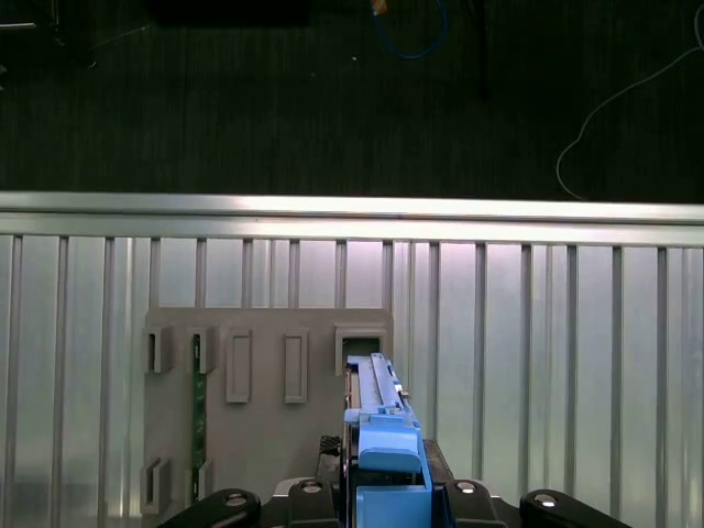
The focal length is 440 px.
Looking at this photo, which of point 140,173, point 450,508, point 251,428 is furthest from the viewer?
point 140,173

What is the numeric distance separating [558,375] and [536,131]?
996 mm

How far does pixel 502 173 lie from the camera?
3.861 feet

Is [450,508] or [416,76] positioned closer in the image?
[450,508]

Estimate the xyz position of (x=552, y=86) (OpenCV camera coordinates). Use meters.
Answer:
(0.555, -0.507, 1.194)

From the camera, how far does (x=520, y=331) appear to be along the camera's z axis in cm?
37.1

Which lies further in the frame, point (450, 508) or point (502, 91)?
point (502, 91)

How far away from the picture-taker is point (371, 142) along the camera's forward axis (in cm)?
117.3

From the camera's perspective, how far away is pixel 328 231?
371 mm

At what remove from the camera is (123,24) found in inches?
46.24

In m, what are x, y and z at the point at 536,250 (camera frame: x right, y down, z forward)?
(0.158, -0.017, 0.373)

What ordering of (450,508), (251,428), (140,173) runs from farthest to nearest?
1. (140,173)
2. (251,428)
3. (450,508)

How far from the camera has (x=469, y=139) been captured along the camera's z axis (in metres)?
1.179

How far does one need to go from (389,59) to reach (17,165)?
1056 millimetres

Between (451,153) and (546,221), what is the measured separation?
0.855m

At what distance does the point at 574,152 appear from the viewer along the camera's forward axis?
3.887 ft

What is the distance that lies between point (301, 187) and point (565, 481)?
94.6cm

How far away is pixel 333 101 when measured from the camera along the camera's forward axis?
3.860 feet

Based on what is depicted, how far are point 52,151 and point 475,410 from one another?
51.06 inches

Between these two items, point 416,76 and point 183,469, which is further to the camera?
point 416,76

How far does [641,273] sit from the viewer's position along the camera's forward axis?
37.2cm

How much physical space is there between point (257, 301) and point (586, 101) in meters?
1.207

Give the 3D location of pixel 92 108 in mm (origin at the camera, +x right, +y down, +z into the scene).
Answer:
(-706, -439, 1172)
